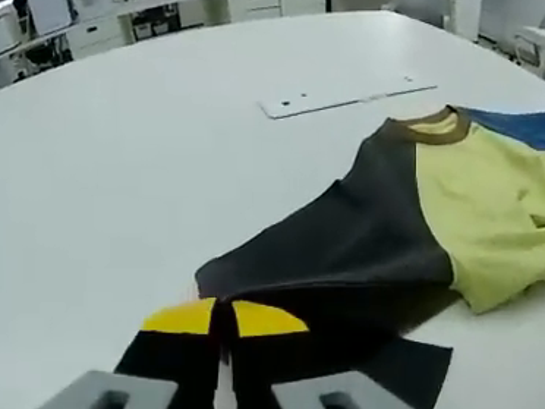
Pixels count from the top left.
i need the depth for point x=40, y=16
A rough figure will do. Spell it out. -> One thousand three hundred twenty millimetres.
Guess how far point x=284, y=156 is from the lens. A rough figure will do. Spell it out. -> Three hundred six millimetres.
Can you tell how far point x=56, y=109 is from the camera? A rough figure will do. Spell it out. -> Four hundred thirty millimetres.
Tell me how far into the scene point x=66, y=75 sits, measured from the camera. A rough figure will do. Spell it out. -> Five hundred seventy-seven millimetres.
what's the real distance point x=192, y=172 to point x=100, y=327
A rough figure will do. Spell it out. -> One hundred seventy-one millimetres.
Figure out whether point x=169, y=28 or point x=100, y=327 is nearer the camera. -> Point x=100, y=327.
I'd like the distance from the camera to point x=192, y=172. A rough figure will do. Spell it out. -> Two hundred ninety-two millimetres.
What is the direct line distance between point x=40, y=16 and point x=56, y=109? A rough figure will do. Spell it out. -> One thousand seven hundred seventy-seven millimetres.
